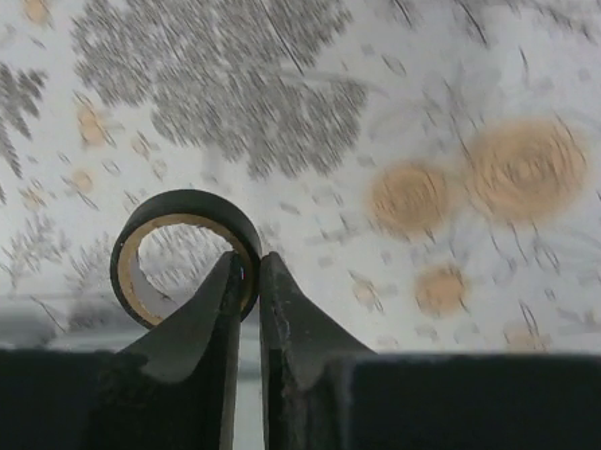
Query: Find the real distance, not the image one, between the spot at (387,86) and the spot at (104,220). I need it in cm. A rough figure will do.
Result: Estimated: 14 cm.
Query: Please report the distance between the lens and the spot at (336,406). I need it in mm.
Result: Roughly 32 mm from the viewpoint.
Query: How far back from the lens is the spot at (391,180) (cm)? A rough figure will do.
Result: The camera is 21 cm from the spot at (391,180).
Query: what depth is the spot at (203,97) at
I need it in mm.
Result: 213 mm, roughly.
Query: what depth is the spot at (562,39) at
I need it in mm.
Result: 182 mm.
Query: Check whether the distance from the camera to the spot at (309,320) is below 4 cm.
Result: no
